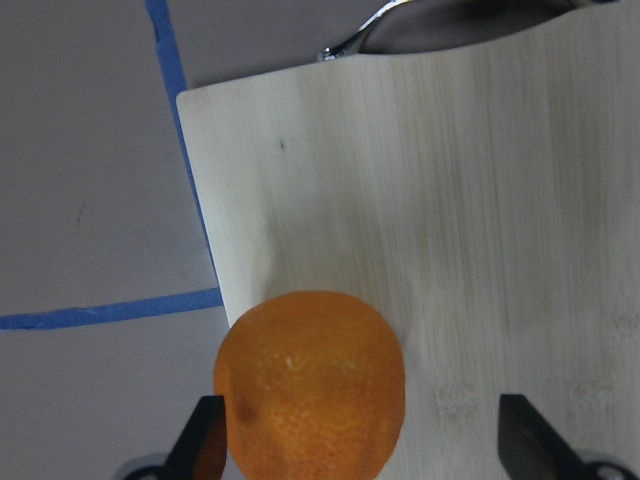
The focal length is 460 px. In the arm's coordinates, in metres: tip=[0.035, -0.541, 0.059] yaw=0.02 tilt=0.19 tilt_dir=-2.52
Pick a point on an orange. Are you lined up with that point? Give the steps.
Orange: pixel (310, 370)
Going straight down, the gripper lands at: (358, 408)
Error right in the picture: about -0.015 m
Error up in the picture: about 0.017 m
Picture right, in the arm's axes = (cos(yaw), sin(yaw)) = (cos(0.02), sin(0.02)) = (1.000, 0.020)
Picture up, in the arm's axes = (-sin(yaw), cos(yaw)) = (-0.020, 1.000)
Move = error right * picture right + error up * picture up = -0.015 * (1.000, 0.020) + 0.017 * (-0.020, 1.000) = (-0.015, 0.017) m
Goal = tip + move = (0.035, -0.541) + (-0.015, 0.017) = (0.020, -0.524) m
Distance to move = sqrt((-0.015)^2 + 0.017^2) = 0.023 m
Lined up (within 0.02 m)? 0.023 >= 0.02, so no
